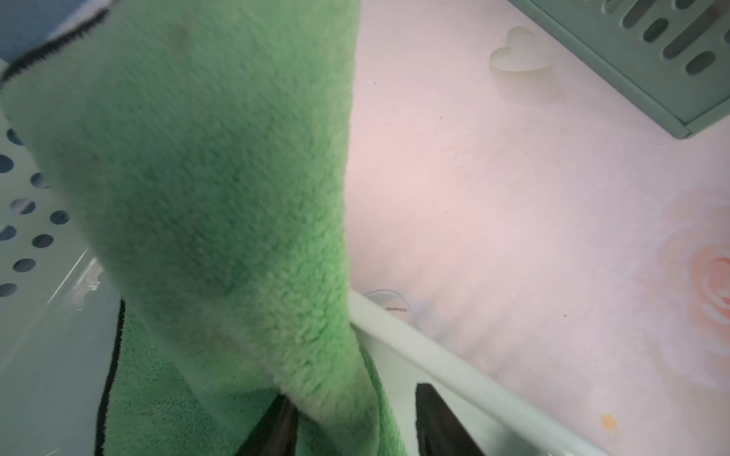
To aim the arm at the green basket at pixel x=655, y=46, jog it 5 inches right and 4 inches up.
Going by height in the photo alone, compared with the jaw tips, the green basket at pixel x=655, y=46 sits higher.
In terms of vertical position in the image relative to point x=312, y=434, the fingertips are further up.
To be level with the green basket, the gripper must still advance 3 inches.
